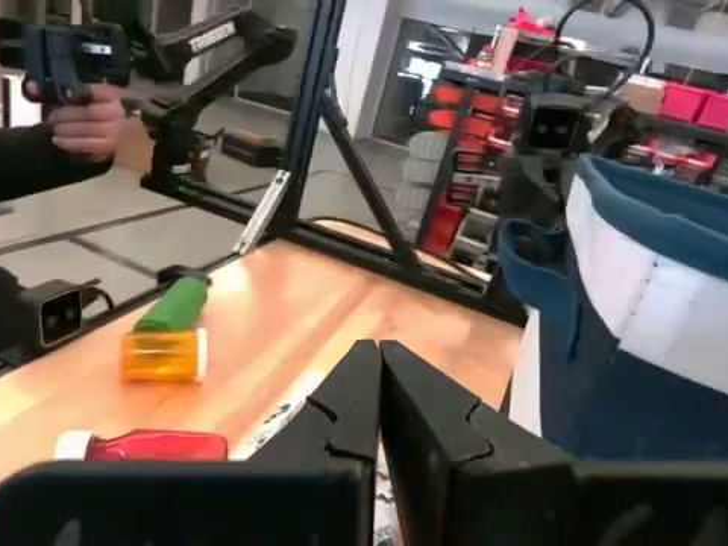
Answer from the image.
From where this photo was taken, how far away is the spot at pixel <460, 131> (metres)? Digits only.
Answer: 2.411
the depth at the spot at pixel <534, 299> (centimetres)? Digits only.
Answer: 23.5
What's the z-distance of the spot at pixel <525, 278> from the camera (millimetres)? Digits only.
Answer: 238
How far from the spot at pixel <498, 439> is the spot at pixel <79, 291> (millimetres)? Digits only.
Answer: 426
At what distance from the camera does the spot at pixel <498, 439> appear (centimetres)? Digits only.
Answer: 6.5
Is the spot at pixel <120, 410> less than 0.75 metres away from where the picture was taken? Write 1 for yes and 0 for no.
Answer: 1
